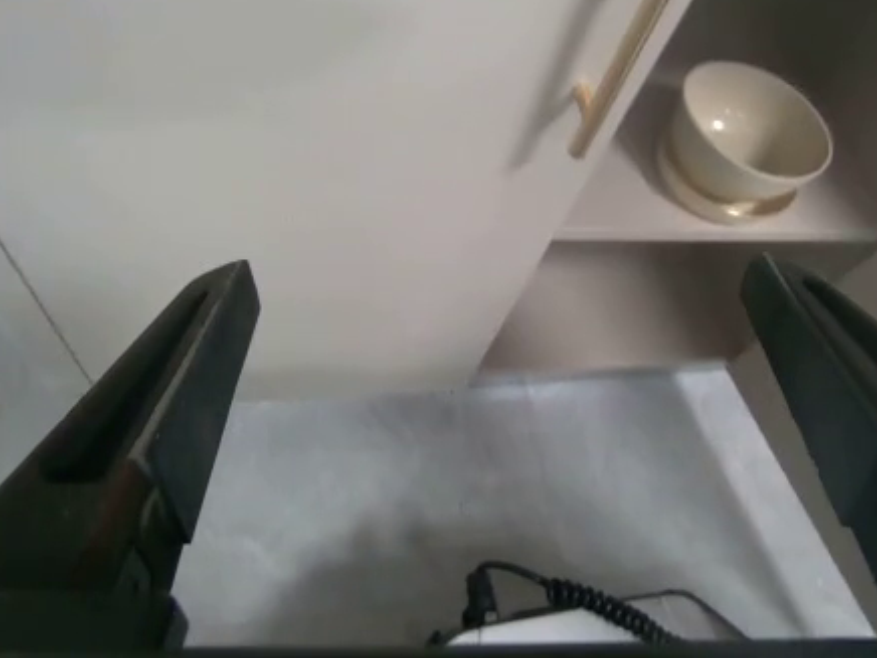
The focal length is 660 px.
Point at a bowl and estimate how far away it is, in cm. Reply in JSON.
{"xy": [749, 137], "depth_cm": 62.9}
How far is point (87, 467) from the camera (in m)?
0.087
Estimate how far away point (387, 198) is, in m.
0.425
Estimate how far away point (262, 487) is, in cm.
78.2
